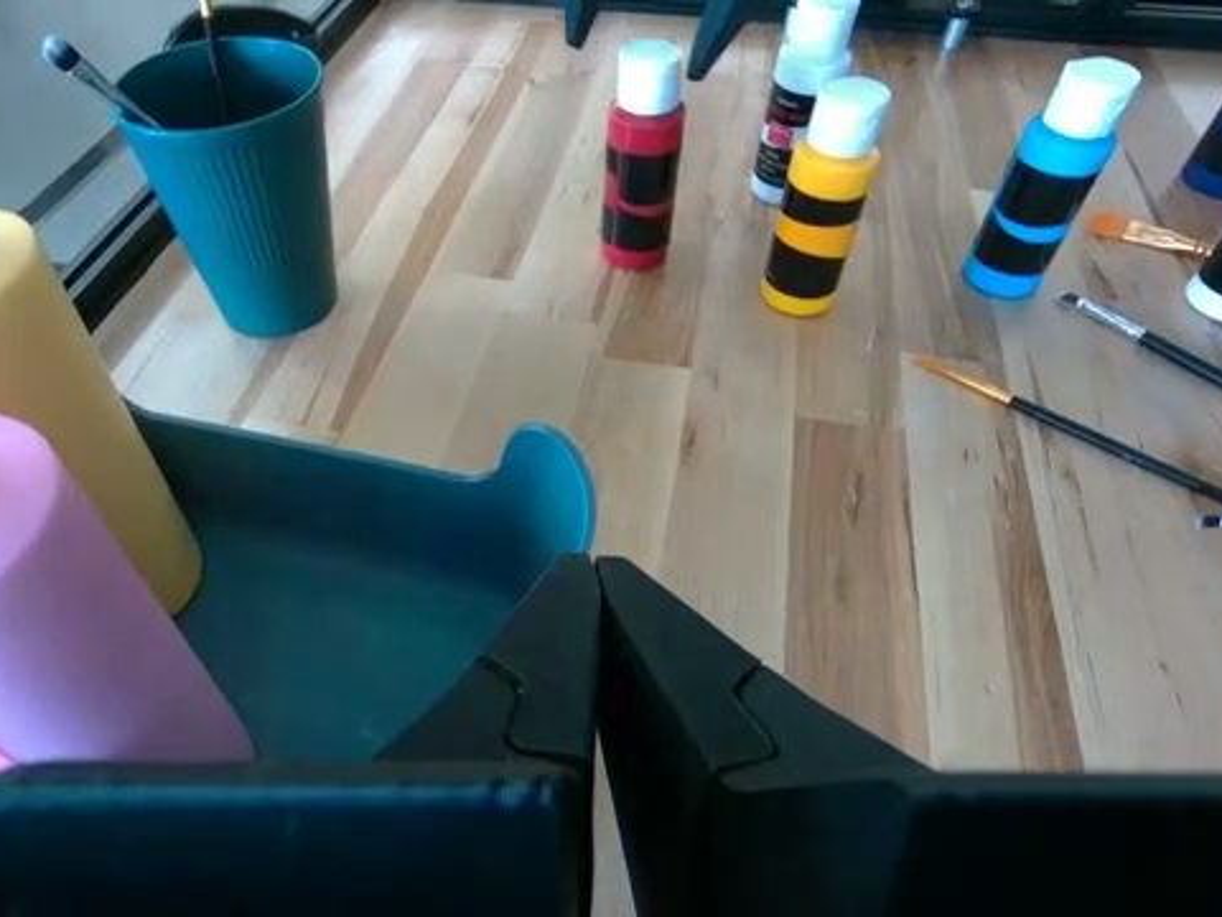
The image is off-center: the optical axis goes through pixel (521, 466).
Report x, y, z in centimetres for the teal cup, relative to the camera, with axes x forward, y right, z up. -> [30.6, -10.6, 10.8]
